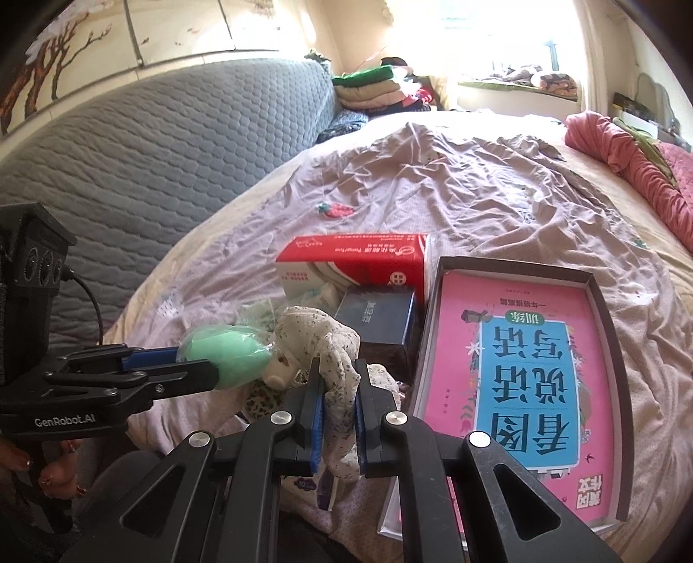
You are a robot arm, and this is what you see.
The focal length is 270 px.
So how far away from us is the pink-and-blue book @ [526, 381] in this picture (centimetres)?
20.5 cm.
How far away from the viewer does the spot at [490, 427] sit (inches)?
7.4 in.
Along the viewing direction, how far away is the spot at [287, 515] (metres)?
0.180 m.
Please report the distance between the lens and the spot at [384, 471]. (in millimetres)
66 mm.
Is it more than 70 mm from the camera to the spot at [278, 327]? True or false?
True.
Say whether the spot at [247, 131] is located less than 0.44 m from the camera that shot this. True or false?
False.
